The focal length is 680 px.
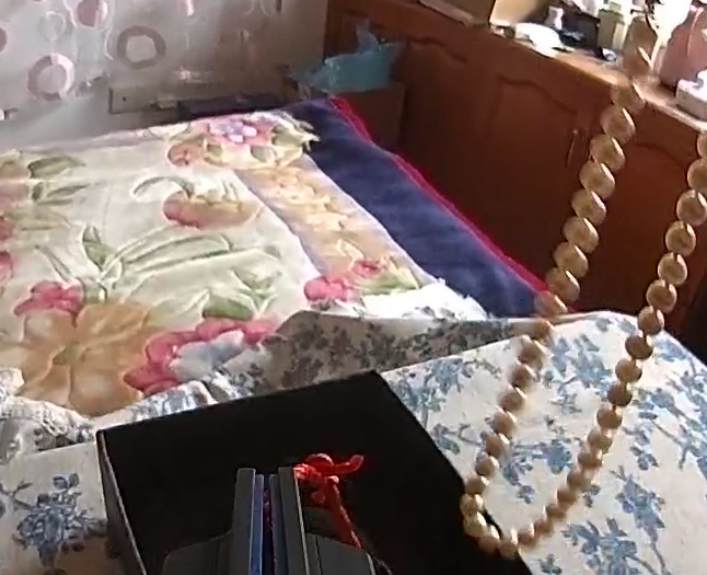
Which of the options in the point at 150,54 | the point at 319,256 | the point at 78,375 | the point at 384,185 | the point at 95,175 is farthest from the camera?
the point at 150,54

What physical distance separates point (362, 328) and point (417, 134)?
4.390 feet

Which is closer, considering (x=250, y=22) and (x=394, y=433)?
(x=394, y=433)

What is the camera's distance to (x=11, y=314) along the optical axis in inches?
30.92

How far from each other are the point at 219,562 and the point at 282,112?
1491 millimetres

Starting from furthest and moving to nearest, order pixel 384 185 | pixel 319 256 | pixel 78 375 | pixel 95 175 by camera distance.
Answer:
pixel 384 185
pixel 95 175
pixel 319 256
pixel 78 375

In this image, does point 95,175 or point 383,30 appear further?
point 383,30

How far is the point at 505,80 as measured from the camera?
5.401ft

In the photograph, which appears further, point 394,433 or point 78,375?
point 78,375

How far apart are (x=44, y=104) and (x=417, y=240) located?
133.7cm

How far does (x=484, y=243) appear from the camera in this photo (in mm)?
1174

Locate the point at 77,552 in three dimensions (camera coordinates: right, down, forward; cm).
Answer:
(-11.5, 11.3, 25.3)

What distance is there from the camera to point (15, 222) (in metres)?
0.986

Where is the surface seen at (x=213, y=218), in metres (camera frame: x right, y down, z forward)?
(-0.227, -0.114, 1.085)

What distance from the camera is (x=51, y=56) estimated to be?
1.771 metres

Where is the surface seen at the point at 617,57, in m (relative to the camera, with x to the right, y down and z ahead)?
(0.740, -0.630, 1.682)

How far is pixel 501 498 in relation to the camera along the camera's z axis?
0.322m

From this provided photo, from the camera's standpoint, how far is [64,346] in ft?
2.447

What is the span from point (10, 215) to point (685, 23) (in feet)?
4.948

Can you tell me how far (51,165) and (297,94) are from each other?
95.7 centimetres

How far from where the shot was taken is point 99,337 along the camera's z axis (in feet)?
2.547

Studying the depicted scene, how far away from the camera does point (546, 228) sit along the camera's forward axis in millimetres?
1641

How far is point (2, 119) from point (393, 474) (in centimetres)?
191.9
